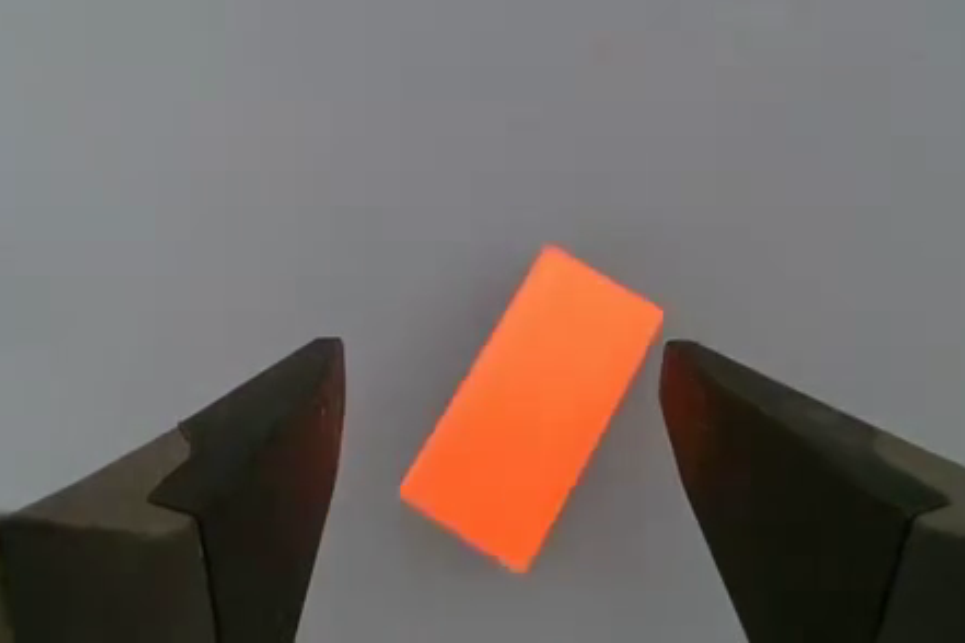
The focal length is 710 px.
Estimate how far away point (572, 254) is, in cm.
16.8
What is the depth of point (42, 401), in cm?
16.3
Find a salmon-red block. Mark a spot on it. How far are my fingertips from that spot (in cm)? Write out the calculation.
Where the fingertips would meet: pixel (507, 379), depth ≈ 11.0 cm
Salmon-red block: pixel (528, 410), depth ≈ 14.4 cm
Ahead = object depth - fingertip depth = 14.4 - 11.0 = 3.4 cm
Right of the fingertips ≈ 0.8 cm
Down from the fingertips ≈ 1.2 cm
Total distance = sqrt(ahead^2 + right^2 + down^2) = sqrt(3.4^2 + 0.8^2 + 1.2^2) = 3.7 cm
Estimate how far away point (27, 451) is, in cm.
16.0
